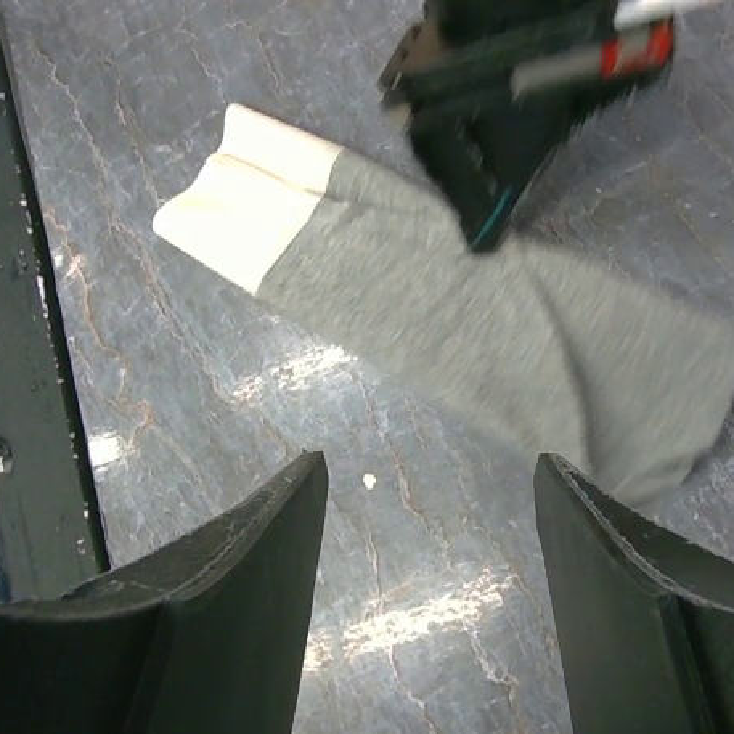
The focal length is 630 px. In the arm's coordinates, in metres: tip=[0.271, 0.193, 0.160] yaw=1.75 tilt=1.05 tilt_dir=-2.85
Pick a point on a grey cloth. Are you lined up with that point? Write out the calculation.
Grey cloth: pixel (561, 357)
Where the gripper would land if lowered vertically: (492, 485)
Error right in the picture ~ 0.034 m
Error up in the picture ~ 0.059 m
Picture right, in the arm's axes = (cos(yaw), sin(yaw)) = (cos(1.75), sin(1.75)) = (-0.178, 0.984)
Picture up, in the arm's axes = (-sin(yaw), cos(yaw)) = (-0.984, -0.178)
Move = error right * picture right + error up * picture up = 0.034 * (-0.178, 0.984) + 0.059 * (-0.984, -0.178) = (-0.064, 0.023) m
Goal = tip + move = (0.271, 0.193) + (-0.064, 0.023) = (0.207, 0.216) m
Distance to move = sqrt((-0.064)**2 + 0.023**2) = 0.068 m
Lined up (within 0.02 m)? 0.068 >= 0.02, so no
